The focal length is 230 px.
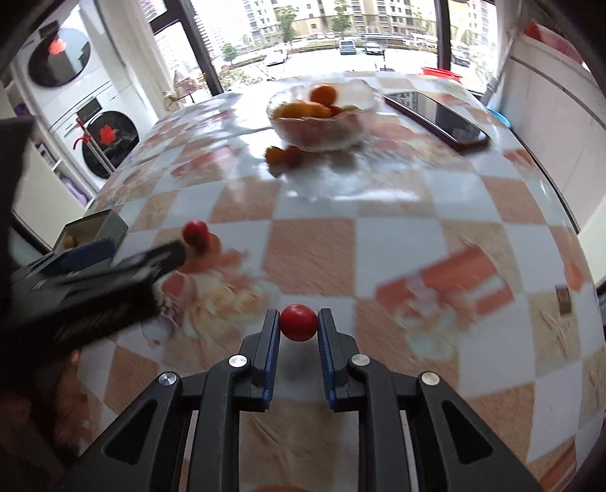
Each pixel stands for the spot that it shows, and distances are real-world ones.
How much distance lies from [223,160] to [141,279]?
0.721 feet

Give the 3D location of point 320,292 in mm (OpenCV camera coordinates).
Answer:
(14, 21, 145)

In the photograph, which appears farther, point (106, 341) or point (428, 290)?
point (106, 341)

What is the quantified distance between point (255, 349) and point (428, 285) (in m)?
0.110

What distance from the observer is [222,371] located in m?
0.070

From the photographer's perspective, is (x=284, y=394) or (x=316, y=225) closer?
(x=284, y=394)

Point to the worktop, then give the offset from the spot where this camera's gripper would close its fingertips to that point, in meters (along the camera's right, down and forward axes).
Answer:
(398, 242), offset (0.069, -0.048, 0.022)

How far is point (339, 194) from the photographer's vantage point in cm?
18.6

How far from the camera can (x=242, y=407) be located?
0.064 m

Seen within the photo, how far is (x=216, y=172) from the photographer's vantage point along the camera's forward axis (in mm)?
250

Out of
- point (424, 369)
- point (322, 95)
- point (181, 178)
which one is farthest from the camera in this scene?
point (181, 178)

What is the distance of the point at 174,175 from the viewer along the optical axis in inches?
10.89

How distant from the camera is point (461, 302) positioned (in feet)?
0.390

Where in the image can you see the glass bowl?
(322,121)

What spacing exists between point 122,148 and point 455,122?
1.725 meters

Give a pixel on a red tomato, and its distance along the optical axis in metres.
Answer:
(298, 323), 0.112 metres

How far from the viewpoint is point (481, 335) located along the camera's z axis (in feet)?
0.342

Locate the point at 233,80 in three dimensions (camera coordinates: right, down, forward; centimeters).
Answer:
(-64.2, -179.9, 178.5)

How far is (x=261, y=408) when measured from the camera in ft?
0.209

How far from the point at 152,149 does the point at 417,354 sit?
53.5 centimetres
